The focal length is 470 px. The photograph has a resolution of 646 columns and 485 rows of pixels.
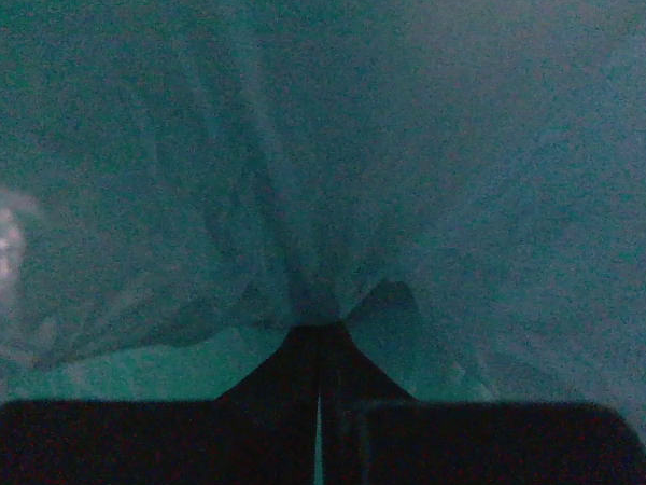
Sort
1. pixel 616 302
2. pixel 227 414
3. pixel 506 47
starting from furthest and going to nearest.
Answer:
pixel 616 302, pixel 506 47, pixel 227 414

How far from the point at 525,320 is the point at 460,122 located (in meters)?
0.06

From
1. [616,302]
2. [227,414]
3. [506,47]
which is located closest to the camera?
[227,414]

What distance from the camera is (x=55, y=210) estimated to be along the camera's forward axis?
135 millimetres

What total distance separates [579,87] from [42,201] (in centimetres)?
14.9

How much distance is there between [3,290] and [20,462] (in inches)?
5.52

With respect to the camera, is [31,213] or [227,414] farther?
[31,213]

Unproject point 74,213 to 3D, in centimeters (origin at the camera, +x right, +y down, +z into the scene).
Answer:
(-7.3, -0.8, 13.6)

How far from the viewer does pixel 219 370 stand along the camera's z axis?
13.7cm

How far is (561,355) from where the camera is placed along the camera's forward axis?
138 millimetres

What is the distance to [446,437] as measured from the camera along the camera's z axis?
0.101ft

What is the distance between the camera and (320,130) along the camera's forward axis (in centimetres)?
11.9

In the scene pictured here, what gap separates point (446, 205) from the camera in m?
0.13

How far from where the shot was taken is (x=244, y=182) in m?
0.13

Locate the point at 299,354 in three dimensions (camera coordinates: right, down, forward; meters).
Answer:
(-0.005, 0.023, 0.096)

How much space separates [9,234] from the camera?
0.14 meters

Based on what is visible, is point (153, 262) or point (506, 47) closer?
point (506, 47)

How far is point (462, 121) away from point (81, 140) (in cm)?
10.2

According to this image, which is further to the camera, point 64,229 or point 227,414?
point 64,229

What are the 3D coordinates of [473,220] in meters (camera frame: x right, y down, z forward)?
(0.042, -0.006, 0.129)

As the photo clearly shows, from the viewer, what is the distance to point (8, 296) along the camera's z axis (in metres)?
0.15

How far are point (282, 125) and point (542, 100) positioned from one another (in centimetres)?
6.6

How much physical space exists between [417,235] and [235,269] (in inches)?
2.09
